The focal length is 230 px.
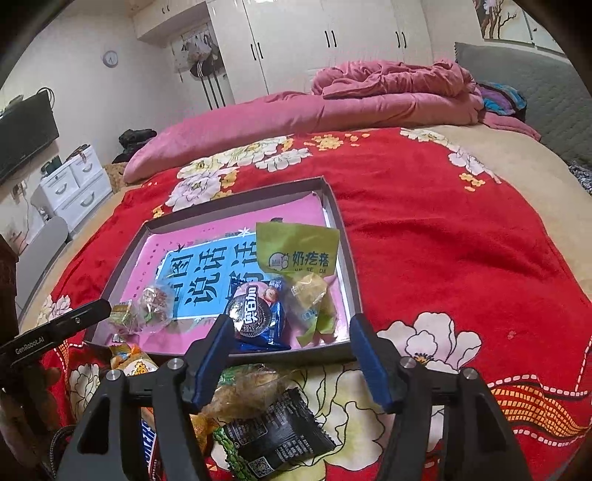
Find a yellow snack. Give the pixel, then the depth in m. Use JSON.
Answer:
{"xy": [310, 296], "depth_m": 0.164}

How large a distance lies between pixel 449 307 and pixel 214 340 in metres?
0.169

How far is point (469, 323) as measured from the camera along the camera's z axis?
0.431 ft

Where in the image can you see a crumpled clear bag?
(248, 389)

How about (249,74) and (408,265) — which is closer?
(408,265)

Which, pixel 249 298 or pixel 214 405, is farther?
pixel 249 298

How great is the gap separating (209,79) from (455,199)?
138.16 inches

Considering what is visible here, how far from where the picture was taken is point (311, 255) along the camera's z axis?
0.607 feet

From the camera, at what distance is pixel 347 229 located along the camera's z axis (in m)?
0.246

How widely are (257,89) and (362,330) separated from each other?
9.032 feet

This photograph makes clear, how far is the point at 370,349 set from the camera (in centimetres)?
8.3

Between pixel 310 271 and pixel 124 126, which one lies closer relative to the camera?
pixel 310 271

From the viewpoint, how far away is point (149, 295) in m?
0.197

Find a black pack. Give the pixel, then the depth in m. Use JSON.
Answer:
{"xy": [274, 436], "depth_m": 0.108}

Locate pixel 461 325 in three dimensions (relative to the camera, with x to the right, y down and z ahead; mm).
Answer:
(128, 50, 133)

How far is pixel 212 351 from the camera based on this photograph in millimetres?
83

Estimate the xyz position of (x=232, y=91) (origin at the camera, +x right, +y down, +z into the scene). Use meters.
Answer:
(-0.698, -1.917, 2.010)

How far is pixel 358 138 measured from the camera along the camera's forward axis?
16.88 inches

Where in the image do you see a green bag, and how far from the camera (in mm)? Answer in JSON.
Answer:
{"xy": [296, 251], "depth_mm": 176}

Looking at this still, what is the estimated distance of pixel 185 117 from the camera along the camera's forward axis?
8.573 ft

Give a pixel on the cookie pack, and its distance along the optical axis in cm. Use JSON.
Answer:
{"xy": [255, 318], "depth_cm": 16.8}

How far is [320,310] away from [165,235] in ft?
0.950
